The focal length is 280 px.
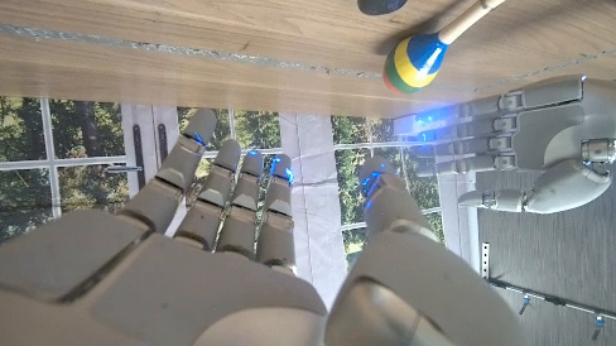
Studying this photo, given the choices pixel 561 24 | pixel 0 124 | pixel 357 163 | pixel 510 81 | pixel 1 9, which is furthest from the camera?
pixel 357 163

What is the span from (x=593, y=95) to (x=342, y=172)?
0.48 meters

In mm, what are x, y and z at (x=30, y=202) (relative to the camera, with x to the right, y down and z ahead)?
(-464, 45, 428)

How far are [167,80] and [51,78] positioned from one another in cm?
15.1

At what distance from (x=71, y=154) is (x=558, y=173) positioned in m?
0.69

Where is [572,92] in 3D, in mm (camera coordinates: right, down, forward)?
(256, -72, 307)

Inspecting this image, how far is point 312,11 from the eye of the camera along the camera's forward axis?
0.27 metres

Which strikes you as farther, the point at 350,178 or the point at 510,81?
the point at 350,178

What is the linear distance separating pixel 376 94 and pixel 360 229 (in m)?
0.34

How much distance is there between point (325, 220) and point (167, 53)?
0.49 m

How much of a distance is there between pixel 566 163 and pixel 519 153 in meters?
0.04

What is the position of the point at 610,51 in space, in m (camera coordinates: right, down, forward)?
(0.420, -0.156, 0.448)

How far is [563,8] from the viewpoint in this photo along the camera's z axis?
31.3 cm

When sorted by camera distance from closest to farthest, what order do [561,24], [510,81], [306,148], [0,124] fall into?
[561,24] < [0,124] < [510,81] < [306,148]

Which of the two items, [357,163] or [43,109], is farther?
[357,163]

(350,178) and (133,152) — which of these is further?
(350,178)

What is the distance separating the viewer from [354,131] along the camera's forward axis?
770mm

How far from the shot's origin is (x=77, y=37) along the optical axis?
0.27 meters

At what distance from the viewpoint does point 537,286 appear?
176.0 cm

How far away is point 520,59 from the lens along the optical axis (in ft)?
1.48

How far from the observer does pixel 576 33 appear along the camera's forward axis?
14.77 inches

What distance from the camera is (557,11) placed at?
0.32 meters

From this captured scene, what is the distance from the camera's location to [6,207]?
1.354 feet
